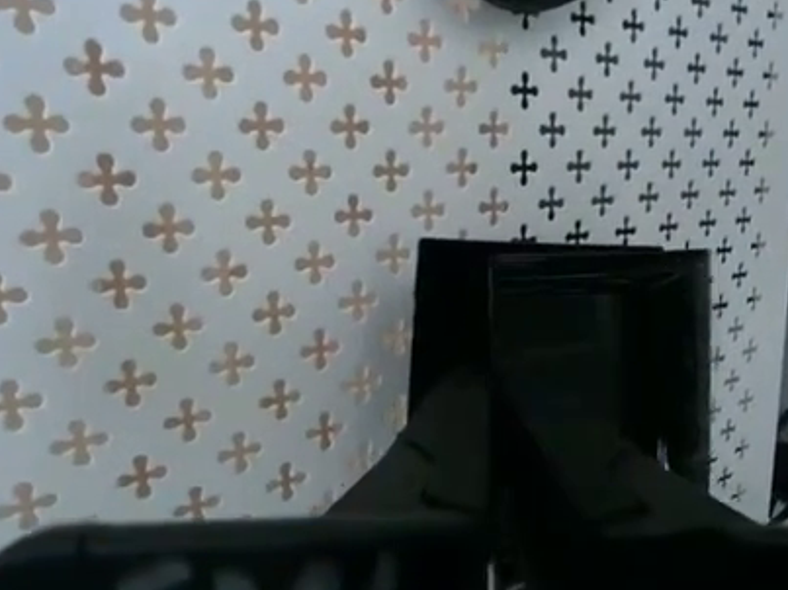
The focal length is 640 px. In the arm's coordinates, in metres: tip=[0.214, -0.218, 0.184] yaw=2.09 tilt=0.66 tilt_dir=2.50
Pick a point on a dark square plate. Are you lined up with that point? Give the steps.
Dark square plate: pixel (605, 344)
Where the gripper would land, going straight down: (427, 365)
Offset right in the picture ≈ 0.030 m
Offset up in the picture ≈ 0.004 m
Picture right, in the arm's axes = (cos(yaw), sin(yaw)) = (cos(2.09), sin(2.09)) = (-0.496, 0.868)
Picture up, in the arm's axes = (-sin(yaw), cos(yaw)) = (-0.868, -0.496)
Move = offset right × picture right + offset up × picture up = 0.030 × (-0.496, 0.868) + 0.004 × (-0.868, -0.496) = (-0.018, 0.024) m
Goal = tip + move = (0.214, -0.218) + (-0.018, 0.024) = (0.196, -0.194) m
Length of the move = √((-0.018)² + 0.024²) = 0.030 m
Lined up (within 0.02 m)? 0.030 ≥ 0.02, so no
